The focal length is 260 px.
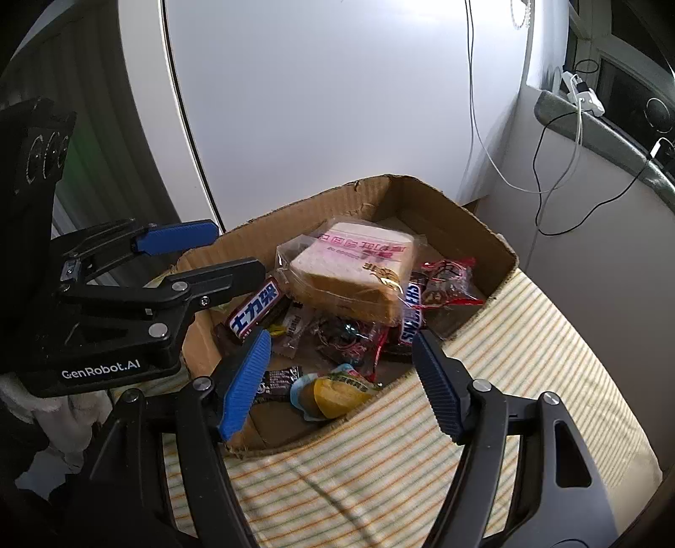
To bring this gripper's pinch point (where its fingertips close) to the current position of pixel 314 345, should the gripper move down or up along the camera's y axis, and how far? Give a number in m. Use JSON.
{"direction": "down", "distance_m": 0.024}

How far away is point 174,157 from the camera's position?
0.193 meters

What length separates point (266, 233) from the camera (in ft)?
0.760

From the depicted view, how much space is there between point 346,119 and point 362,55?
8.5 cm

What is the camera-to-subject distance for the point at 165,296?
0.287 ft

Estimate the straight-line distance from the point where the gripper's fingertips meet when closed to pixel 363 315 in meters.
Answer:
0.040

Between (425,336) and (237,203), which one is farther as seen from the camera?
(237,203)

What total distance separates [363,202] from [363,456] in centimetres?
24.2

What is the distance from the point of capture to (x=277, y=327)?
0.671 ft

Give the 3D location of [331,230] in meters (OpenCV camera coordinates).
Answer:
(-0.007, -0.032, 0.232)

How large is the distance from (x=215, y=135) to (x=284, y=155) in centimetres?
8.3

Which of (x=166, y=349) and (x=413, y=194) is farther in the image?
(x=413, y=194)

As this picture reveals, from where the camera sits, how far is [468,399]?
0.214 ft

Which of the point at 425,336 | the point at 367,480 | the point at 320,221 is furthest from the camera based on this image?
the point at 320,221

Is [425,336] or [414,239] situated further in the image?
[414,239]

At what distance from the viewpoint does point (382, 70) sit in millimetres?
241

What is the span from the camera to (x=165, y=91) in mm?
147

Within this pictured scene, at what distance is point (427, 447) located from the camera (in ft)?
0.490

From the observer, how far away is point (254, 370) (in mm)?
91

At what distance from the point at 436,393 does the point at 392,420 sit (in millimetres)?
109

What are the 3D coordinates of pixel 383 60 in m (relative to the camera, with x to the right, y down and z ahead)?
(0.052, -0.243, 0.231)

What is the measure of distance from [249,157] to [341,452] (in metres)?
0.281

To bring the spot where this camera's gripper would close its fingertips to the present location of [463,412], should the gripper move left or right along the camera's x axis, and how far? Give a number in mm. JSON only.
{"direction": "right", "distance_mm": 36}

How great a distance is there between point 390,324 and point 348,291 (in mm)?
35

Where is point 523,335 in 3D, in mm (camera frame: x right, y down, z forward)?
(180, 68, 201)

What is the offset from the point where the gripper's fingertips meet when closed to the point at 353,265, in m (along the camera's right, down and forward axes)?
(0.009, -0.037, 0.050)

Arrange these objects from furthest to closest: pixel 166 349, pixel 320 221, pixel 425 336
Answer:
pixel 320 221 → pixel 425 336 → pixel 166 349
